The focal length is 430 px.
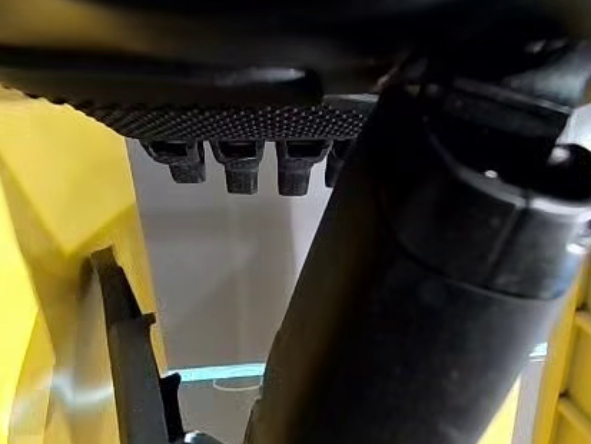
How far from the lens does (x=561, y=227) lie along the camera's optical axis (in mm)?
62

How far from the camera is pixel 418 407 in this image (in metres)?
0.08

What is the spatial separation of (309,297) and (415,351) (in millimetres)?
20

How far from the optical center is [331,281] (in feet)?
0.24

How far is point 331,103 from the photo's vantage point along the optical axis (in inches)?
3.18

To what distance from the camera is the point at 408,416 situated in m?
0.08

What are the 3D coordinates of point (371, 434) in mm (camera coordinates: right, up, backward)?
(14, -39, -80)

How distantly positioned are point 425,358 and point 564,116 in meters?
0.04

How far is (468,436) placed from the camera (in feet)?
0.28

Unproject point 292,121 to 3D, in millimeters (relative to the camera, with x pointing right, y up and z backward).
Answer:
(-1, 20, -87)

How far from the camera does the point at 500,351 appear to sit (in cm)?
7.5

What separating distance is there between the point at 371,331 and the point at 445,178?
2.8 centimetres

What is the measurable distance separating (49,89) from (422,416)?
9.2 cm

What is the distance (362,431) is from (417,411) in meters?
0.01

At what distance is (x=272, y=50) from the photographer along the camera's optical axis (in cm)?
6.1

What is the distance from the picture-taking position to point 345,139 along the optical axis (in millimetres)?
99

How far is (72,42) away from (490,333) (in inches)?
3.28

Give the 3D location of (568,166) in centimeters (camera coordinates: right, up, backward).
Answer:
(3.9, 0.8, -6.4)

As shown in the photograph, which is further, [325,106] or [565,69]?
[325,106]
